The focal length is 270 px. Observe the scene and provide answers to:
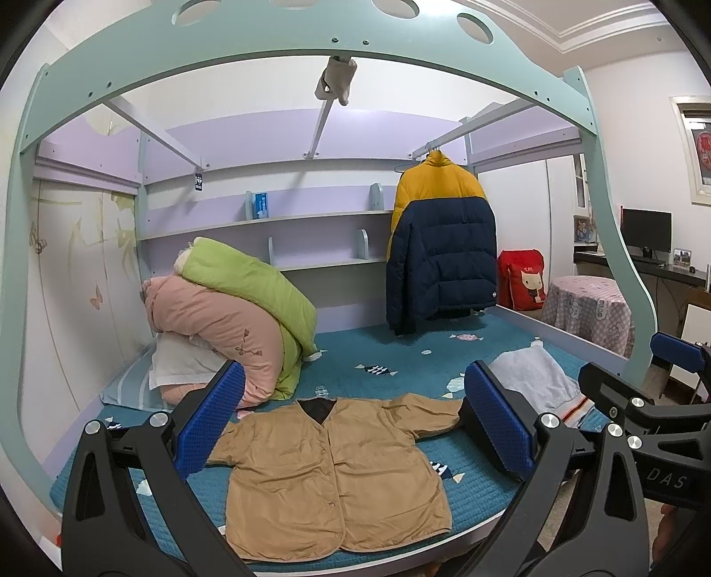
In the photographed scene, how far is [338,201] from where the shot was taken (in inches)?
53.28

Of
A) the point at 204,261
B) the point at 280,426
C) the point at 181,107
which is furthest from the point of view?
the point at 181,107

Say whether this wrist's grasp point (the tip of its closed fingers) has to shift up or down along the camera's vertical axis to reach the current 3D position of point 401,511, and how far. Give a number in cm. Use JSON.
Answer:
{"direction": "down", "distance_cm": 41.2}

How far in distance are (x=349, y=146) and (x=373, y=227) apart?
45.4 centimetres

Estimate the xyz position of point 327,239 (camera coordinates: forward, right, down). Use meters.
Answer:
(1.350, -0.142, -0.231)

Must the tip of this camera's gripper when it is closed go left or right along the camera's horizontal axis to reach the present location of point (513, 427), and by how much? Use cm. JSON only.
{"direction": "right", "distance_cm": 5.1}

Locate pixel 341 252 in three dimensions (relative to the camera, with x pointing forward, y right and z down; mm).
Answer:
(1378, -74, -168)

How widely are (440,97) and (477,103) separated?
29.6 centimetres

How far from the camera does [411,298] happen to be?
3.813 ft

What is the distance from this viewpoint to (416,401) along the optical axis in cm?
73.8

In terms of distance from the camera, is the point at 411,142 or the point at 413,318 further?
the point at 411,142

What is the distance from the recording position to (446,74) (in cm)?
132.2

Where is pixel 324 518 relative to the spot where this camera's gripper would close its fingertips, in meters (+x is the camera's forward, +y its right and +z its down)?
(0.256, -0.062, 0.423)

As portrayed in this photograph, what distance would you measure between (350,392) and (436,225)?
78.7 cm

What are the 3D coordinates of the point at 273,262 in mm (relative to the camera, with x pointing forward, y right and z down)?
(1224, -383, -107)

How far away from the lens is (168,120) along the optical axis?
3.304 ft

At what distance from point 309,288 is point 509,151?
4.153 feet

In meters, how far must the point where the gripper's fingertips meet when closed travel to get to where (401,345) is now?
1.163

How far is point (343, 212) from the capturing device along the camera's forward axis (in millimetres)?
1262

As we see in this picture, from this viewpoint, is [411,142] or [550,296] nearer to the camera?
[550,296]

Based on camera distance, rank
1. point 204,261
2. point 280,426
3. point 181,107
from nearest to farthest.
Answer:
point 280,426, point 204,261, point 181,107

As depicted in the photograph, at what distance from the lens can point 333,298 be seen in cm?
145.9

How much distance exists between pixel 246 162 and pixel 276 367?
0.988m

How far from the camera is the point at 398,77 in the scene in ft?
4.155

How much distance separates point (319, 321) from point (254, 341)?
663 millimetres

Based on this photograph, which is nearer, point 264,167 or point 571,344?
point 571,344

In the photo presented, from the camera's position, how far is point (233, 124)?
1.113 metres
